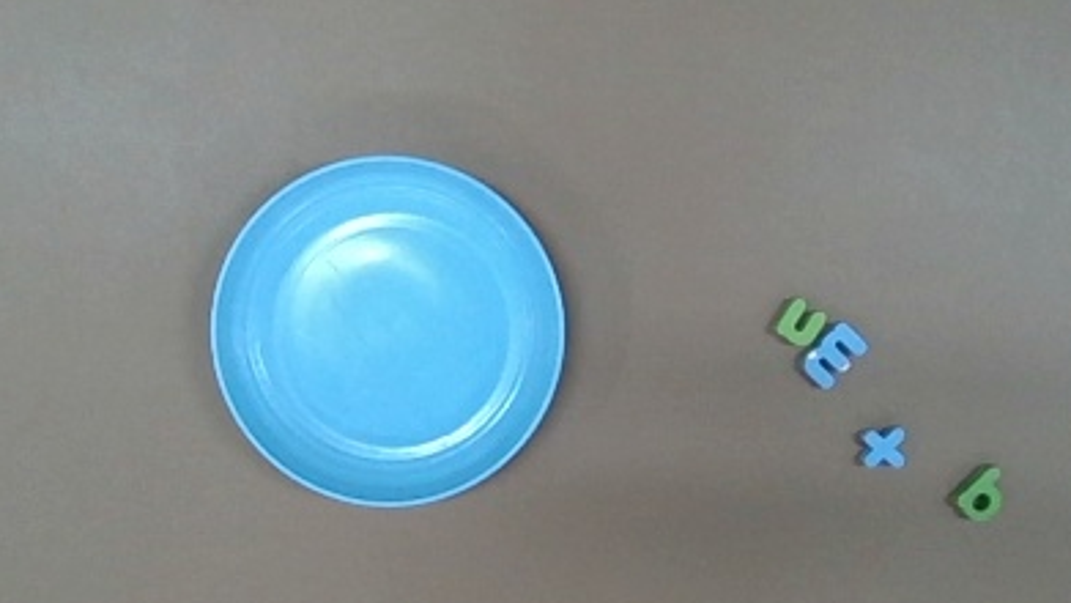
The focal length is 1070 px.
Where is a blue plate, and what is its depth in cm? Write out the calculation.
Pixel: (384, 302)
Opposite edges: (212, 331), (562, 331)
Span in the image = 562 − 212 = 350 px
Actual span ≈ 19.8 cm
Distance from the camera = focal length × actual span / span in the image = 1070 × 19.8 / 350 = 60.5 cm
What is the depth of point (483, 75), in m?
0.612
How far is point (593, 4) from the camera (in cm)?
60.9
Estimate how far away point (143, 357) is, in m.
0.622
